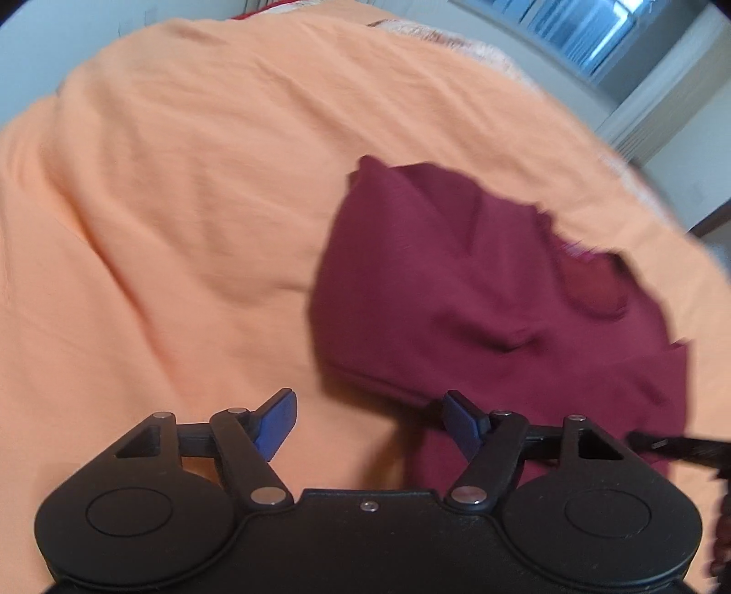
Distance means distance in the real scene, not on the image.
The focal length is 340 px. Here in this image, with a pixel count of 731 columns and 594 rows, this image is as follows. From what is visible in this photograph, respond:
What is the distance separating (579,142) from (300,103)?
453 millimetres

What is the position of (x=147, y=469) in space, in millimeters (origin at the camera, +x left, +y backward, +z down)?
(51, -60, 35)

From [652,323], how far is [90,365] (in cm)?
51.4

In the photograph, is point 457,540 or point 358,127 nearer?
point 457,540

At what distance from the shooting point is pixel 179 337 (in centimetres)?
15.6

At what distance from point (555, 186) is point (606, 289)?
145 millimetres

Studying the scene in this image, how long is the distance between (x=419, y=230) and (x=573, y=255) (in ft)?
0.650

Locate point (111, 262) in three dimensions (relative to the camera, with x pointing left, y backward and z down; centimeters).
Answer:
(14.1, -14.6, -2.9)

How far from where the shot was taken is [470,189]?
0.896 feet

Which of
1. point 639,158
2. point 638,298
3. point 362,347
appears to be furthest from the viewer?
point 639,158

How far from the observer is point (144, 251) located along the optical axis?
0.157 metres

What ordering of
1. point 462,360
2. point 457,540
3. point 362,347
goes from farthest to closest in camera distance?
point 462,360
point 362,347
point 457,540

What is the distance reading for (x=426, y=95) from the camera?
315 mm

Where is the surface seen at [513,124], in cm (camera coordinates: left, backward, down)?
(-17.3, -35.1, -23.3)

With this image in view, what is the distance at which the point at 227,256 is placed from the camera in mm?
178

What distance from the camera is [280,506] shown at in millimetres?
58

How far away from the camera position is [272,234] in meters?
0.191

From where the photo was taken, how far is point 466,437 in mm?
115

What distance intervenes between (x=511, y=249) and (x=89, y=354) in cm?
29.7

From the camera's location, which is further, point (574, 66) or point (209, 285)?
point (574, 66)

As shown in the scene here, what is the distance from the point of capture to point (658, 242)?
514mm

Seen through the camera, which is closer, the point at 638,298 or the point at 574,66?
the point at 638,298

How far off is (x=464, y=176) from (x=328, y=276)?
0.554 ft
